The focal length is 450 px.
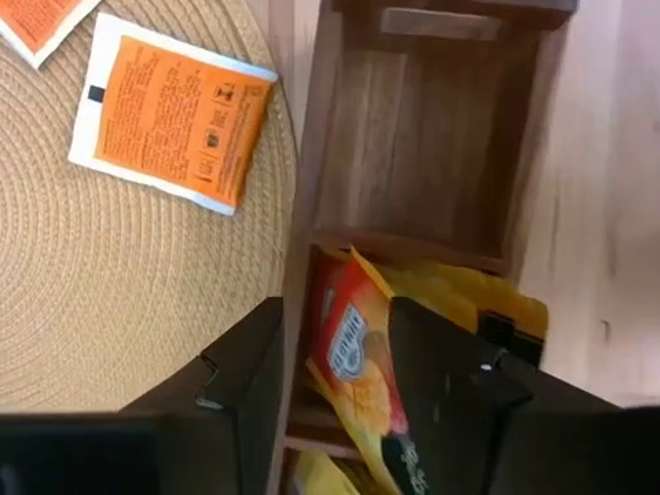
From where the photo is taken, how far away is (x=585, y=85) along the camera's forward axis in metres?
0.188

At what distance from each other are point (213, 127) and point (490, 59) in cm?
11.5

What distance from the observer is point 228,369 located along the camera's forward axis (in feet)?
0.221

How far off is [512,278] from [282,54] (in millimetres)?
130

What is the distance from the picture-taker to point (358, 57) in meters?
0.184

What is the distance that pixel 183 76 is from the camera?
187 millimetres

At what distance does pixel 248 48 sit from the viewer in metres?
0.191

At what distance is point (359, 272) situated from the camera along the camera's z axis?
5.69 inches

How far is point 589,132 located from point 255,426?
187 millimetres

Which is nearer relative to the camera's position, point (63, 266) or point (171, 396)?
point (171, 396)

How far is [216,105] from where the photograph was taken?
187mm

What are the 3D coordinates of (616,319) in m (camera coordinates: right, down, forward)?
(0.124, 0.031, 0.201)

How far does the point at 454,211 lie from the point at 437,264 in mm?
49

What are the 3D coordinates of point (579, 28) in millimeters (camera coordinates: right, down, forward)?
(101, -89, 185)

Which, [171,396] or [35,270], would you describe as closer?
[171,396]

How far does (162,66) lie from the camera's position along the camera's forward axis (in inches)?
7.38

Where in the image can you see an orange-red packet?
[349,360]
